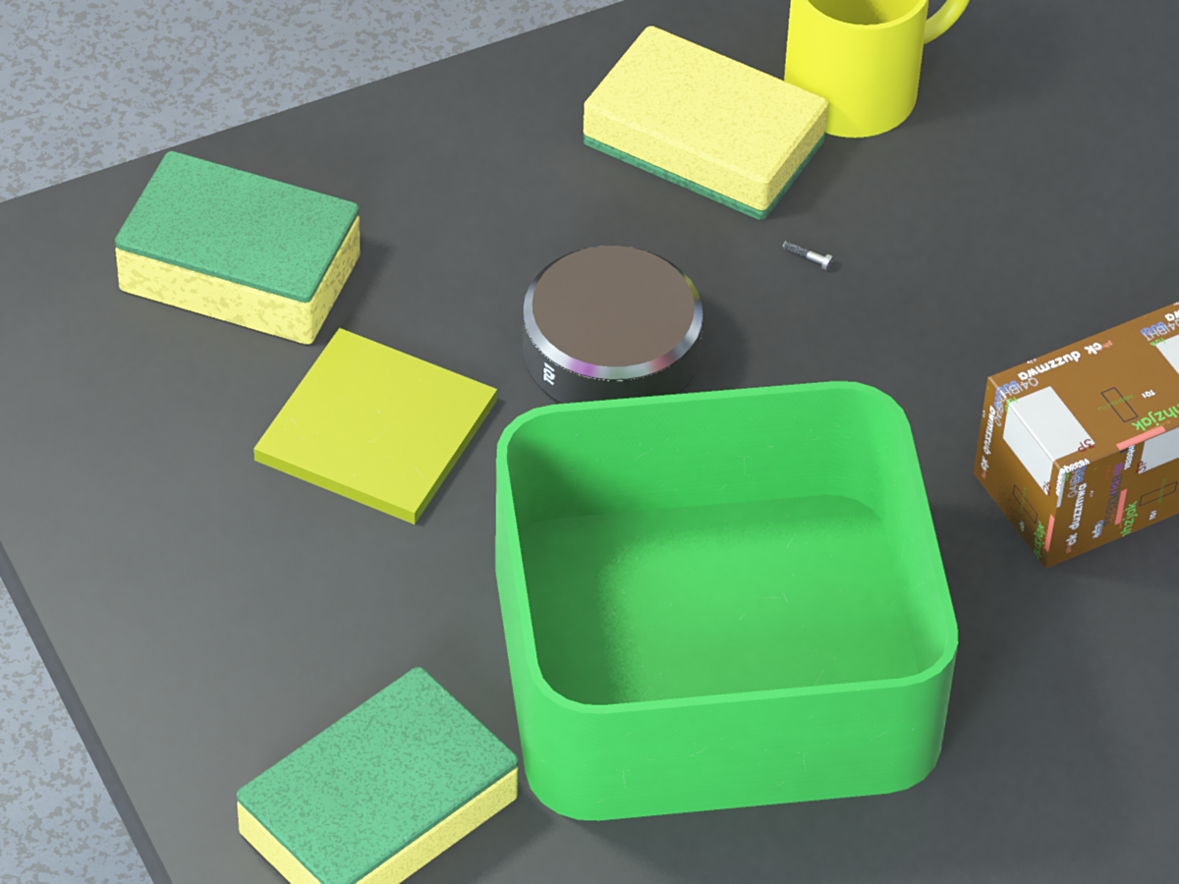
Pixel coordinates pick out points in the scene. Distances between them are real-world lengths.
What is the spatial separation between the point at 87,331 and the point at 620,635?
312mm

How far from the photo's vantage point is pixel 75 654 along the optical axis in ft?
5.968

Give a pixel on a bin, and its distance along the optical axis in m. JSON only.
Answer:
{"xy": [721, 600], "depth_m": 1.844}

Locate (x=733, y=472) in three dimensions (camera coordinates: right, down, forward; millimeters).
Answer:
(66, 14, 1864)

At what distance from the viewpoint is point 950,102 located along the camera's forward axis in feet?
6.746

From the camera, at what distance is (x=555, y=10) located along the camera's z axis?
3.042 meters

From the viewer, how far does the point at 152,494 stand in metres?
1.879

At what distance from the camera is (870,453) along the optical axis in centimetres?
185.4

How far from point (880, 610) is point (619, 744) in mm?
175

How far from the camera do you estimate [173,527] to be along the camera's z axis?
73.50 inches

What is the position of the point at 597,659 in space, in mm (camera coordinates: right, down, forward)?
(4, 98, 1821)

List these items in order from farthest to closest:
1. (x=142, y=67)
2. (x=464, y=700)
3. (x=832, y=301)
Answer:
(x=142, y=67) → (x=832, y=301) → (x=464, y=700)

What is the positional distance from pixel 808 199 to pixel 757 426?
207mm

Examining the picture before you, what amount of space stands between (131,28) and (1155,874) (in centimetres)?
147.6

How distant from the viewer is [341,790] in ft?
5.705

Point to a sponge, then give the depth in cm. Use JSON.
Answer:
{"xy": [238, 247], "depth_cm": 193.1}

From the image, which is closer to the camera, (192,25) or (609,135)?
(609,135)

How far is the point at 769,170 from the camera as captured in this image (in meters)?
1.982

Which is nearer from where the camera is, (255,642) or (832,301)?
(255,642)
